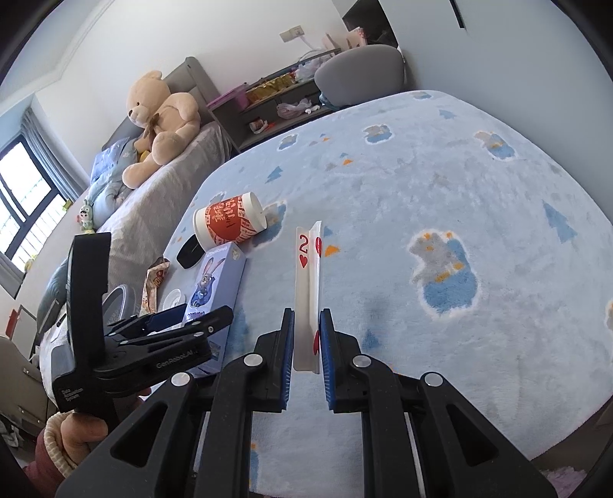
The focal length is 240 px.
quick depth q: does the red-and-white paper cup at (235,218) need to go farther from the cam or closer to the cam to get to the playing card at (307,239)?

closer

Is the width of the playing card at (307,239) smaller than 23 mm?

yes

